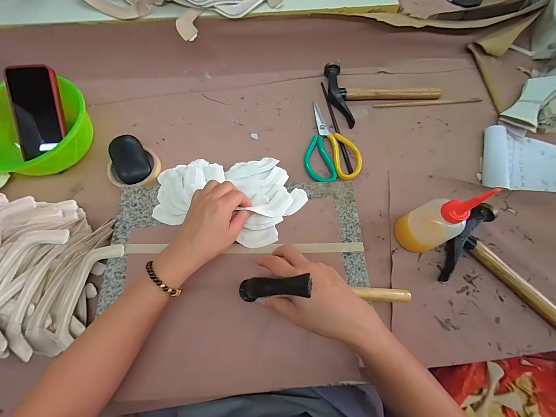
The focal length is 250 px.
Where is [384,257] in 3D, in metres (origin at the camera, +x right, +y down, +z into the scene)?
(0.176, 0.081, 0.407)

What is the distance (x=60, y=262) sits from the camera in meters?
0.350

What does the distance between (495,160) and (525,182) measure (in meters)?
0.064

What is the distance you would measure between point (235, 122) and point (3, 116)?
0.420 m

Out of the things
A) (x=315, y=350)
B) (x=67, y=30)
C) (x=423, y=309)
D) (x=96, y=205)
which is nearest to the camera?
(x=315, y=350)

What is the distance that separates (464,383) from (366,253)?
0.439 m

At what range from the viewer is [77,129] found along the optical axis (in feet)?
1.347

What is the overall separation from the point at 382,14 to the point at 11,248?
742mm

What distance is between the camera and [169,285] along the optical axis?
0.290 m

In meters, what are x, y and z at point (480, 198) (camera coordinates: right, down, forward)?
(0.230, -0.012, 0.279)

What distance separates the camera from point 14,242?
331 mm

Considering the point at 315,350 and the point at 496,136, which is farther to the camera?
the point at 496,136

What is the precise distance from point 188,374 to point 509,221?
57.2 centimetres

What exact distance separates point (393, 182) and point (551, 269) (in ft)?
0.935

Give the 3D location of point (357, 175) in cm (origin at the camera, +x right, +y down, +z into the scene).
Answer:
(14.5, -6.1, 45.0)

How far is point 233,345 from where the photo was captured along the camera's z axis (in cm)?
34.6

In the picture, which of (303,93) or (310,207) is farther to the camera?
(303,93)

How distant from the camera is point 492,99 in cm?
52.6

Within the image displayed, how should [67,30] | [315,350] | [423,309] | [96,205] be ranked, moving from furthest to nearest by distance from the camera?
[67,30]
[96,205]
[423,309]
[315,350]

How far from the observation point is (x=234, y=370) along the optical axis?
0.337m

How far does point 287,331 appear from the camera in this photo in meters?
0.342

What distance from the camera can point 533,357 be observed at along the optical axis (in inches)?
24.81

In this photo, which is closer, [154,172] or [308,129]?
[154,172]
